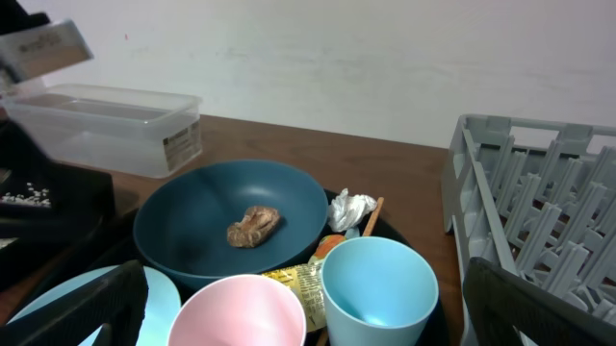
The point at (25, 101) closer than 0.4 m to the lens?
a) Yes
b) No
b)
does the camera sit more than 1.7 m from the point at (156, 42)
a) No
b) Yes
a)
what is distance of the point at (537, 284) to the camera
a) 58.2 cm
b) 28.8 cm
b)
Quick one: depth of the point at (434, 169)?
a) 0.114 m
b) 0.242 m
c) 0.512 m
c)
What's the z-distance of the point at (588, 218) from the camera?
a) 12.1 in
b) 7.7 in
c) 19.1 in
a)
